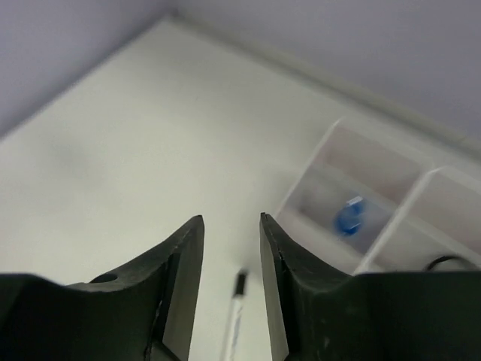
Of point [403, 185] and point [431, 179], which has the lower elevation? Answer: point [403, 185]
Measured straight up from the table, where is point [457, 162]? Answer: 0.0 inches
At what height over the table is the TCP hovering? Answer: 9.0 inches
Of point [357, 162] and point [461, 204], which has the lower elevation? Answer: point [357, 162]
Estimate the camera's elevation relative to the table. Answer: 14.5 inches
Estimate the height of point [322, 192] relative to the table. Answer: 2.8 inches
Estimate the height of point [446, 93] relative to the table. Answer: 1.9 inches
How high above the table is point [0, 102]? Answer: 1.2 inches
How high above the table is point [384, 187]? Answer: 2.9 inches
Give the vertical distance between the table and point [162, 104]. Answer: 0.0 inches
